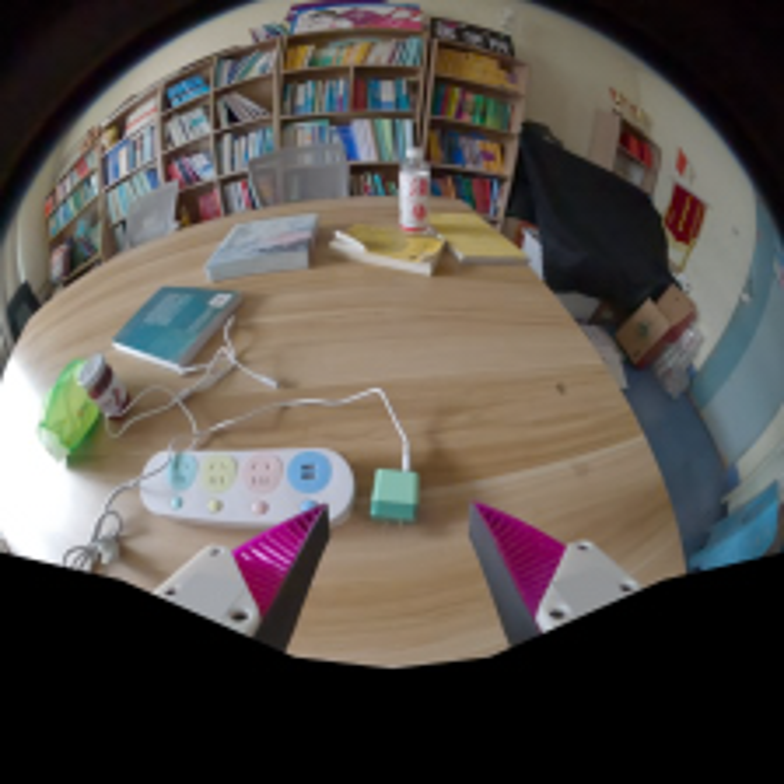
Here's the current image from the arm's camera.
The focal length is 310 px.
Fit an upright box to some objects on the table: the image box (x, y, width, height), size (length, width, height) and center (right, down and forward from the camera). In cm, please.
- green charger: [371, 469, 49, 53]; [4.2, 3.9, 2.9]; [0.2, 9.4, 26.7] cm

